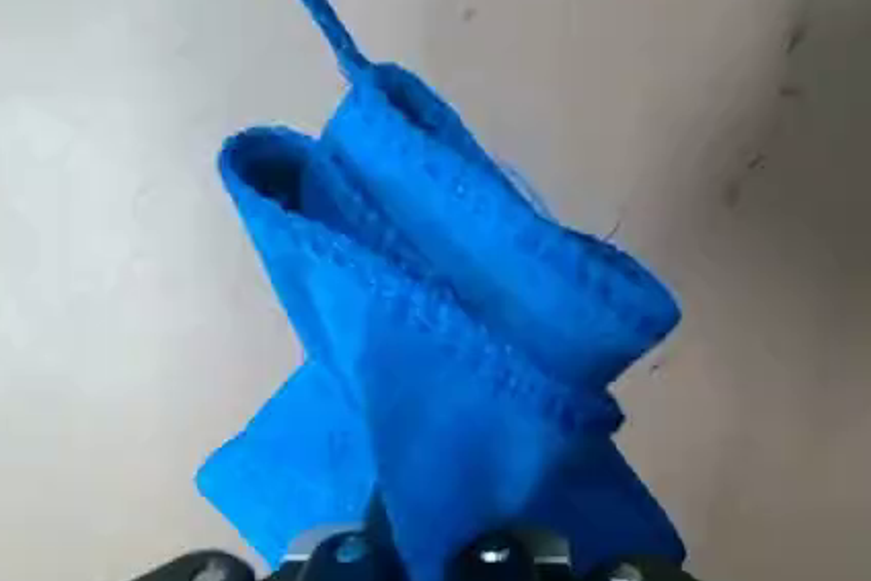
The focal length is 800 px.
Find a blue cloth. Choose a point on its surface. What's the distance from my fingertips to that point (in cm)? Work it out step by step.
Where the fingertips would meet: pixel (443, 483), depth: about 15.6 cm
Blue cloth: pixel (469, 325), depth: about 11.4 cm
Forward = object depth - fingertip depth = 11.4 - 15.6 = -4.2 cm
Right of the fingertips: about 0.6 cm
Down from the fingertips: about -3.7 cm
Distance = sqrt(forward^2 + right^2 + down^2) = sqrt((-4.2)^2 + 0.6^2 + (-3.7)^2) = 5.6 cm
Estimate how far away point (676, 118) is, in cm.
29.5
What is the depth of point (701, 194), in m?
0.300
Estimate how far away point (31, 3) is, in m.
0.318
